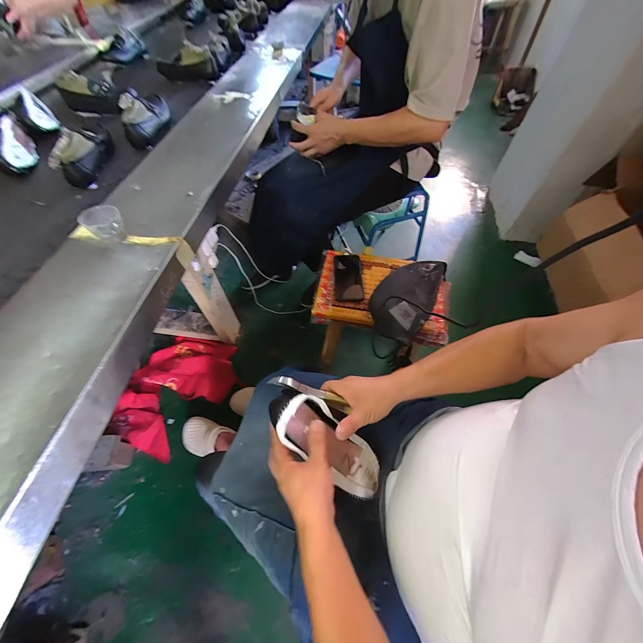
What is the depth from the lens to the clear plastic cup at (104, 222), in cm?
53.3
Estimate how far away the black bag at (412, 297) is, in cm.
73.6
